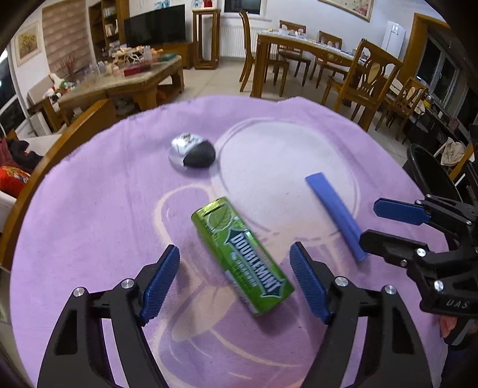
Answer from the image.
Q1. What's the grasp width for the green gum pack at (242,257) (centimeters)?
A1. 2.8 cm

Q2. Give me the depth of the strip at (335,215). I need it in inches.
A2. 5.7 in

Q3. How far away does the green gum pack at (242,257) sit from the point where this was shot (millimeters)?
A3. 107 mm

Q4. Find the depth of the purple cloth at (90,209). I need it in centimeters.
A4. 13.4 cm

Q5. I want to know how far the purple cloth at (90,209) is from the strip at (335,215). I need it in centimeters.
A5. 22.4 cm

